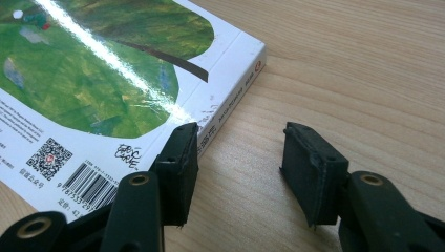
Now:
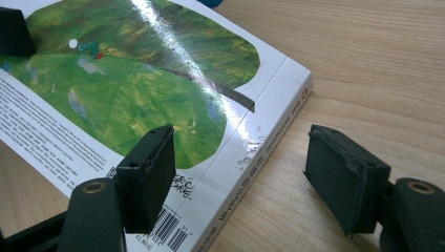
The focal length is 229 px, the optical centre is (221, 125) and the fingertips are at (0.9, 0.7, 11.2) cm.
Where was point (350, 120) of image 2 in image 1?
[288, 94]
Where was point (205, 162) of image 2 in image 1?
[154, 131]
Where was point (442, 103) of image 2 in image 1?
[363, 82]
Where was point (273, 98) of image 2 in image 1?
[227, 68]
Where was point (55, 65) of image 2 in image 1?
out of view
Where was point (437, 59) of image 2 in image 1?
[362, 43]
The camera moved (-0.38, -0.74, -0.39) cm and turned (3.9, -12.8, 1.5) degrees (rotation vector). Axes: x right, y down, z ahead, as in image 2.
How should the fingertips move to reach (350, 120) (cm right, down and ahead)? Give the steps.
Same point in image 1: (288, 94)
Lens distortion: small
Without the rotation = (288, 94) rotated by (-3.9, 12.8, -1.5) degrees = (347, 105)
Parallax in y = 105 - 120 = -15 px
Pixels from centre = 105 - 125 = -20 px
Depth = (focal length × move down - pixels from centre × move ahead) / parallax = (229 × (-0.74) - (-20) × (-0.39)) / (-15) = (-169.46 - 7.8) / (-15) = -177.26 / (-15) = 11.8 cm
Right of the camera = (x - centre x) × depth / focal length = (350 - 221) × 11.8 / 229 = 6.6 cm
Down from the camera = (y - centre y) × depth / focal length = (120 - 125) × 11.8 / 229 = -0.3 cm
Offset = (right, down, depth) - fingertips = (6.6, -0.3, 11.8) - (0.9, 0.7, 11.2) = (5.7, -1.0, 0.6) cm
Would closing now pinch that exact spot? no
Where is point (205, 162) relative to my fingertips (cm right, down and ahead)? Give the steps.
Same point in image 1: (154, 131)
Lens distortion: small
Without the rotation = (154, 131) rotated by (-3.9, 12.8, -1.5) degrees = (207, 147)
Parallax in y = 147 - 162 = -15 px
Pixels from centre = 147 - 125 = 22 px
Depth = (focal length × move down - pixels from centre × move ahead) / parallax = (229 × (-0.74) - 22 × (-0.39)) / (-15) = (-169.46 - (-8.58)) / (-15) = -160.88 / (-15) = 10.7 cm
Right of the camera = (x - centre x) × depth / focal length = (205 - 221) × 10.7 / 229 = -0.7 cm
Down from the camera = (y - centre y) × depth / focal length = (162 - 125) × 10.7 / 229 = 1.7 cm
Offset = (right, down, depth) - fingertips = (-0.7, 1.7, 10.7) - (0.9, 0.7, 11.2) = (-1.6, 1.0, -0.5) cm
Would closing now pinch that exact spot? yes
